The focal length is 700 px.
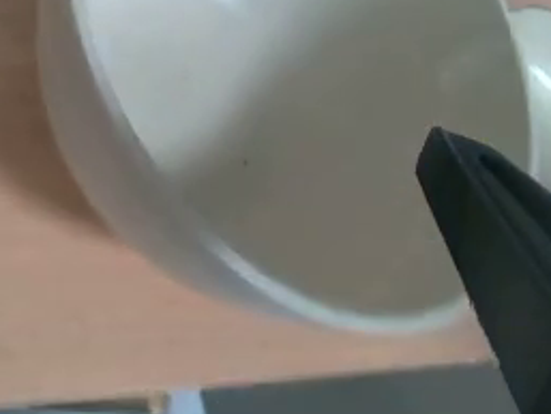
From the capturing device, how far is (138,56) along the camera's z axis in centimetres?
19.3

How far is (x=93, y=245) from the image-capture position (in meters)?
0.172

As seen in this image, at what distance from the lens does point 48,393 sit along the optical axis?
155mm

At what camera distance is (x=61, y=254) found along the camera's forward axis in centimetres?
16.6

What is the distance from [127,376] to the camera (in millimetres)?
170

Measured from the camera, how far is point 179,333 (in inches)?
7.22

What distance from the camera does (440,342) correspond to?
0.853 feet

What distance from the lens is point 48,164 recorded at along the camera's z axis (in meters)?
0.170

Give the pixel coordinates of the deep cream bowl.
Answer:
[264, 74]
